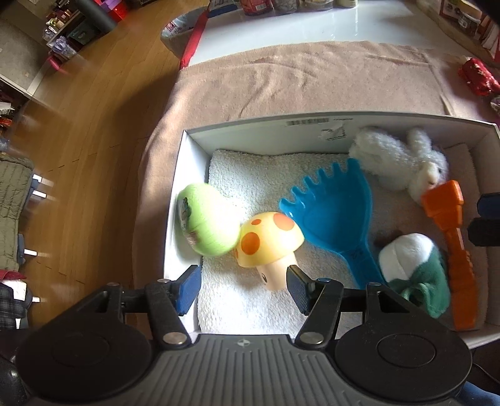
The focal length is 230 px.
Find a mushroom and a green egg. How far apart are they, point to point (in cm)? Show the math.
Mushroom: at (269, 240), depth ≈ 18.7 cm
Green egg: at (208, 219), depth ≈ 18.5 cm
Difference across the image ≈ 5.2 cm
Depth difference = 18.7 - 18.5 = 0.2 cm
Total distance = sqrt(difference across the image^2 + depth difference^2) = sqrt(5.2^2 + 0.2^2) = 5.2 cm
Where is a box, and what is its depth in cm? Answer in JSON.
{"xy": [269, 125], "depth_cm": 19.9}
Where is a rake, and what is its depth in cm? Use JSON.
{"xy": [337, 212], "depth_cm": 22.0}
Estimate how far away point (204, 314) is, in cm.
22.0
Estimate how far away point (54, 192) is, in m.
1.019
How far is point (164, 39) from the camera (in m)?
0.592
